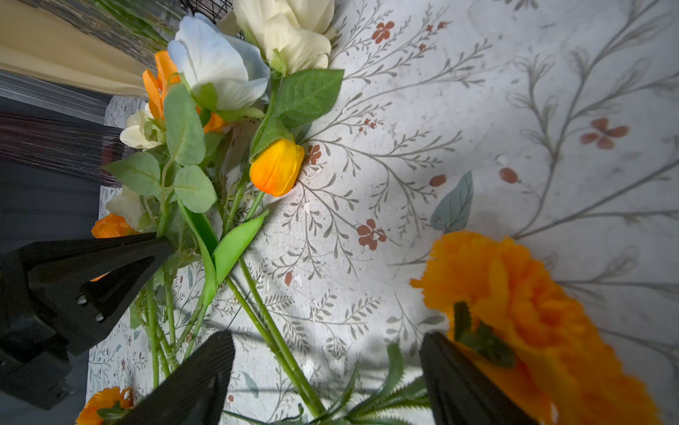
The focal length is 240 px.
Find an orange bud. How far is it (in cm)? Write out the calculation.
Position in the image: (274, 170)
Edges: (264, 191), (289, 140)
Size in the image = √((289 − 264)² + (191 − 140)²) = 57 px
Physical size ≈ 4.0 cm
Distance from the camera = focal length × physical size ÷ size in the image = 240 × 4.0 ÷ 57 = 16.8 cm
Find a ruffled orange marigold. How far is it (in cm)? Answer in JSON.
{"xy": [104, 399], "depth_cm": 33.9}
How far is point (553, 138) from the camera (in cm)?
10.6
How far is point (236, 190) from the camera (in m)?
0.24
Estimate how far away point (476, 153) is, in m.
0.12
